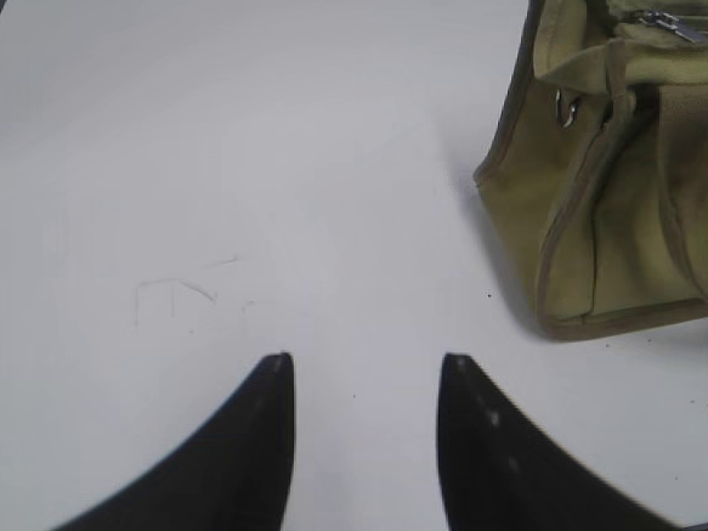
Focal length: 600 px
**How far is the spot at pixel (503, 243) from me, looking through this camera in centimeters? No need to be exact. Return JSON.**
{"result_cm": 44}

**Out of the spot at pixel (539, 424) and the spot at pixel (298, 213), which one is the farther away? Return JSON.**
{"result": "spot at pixel (298, 213)"}

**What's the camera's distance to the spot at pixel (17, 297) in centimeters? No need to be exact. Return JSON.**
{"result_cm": 44}

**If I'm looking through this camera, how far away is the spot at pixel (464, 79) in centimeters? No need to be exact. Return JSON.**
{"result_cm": 61}

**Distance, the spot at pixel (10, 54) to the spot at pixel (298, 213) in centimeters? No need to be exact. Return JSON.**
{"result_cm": 42}

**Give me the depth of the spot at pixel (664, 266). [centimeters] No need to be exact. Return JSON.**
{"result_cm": 37}

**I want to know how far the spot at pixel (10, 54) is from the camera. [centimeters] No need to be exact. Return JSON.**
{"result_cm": 66}

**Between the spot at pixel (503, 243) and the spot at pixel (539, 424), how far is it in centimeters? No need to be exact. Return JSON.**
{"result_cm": 13}

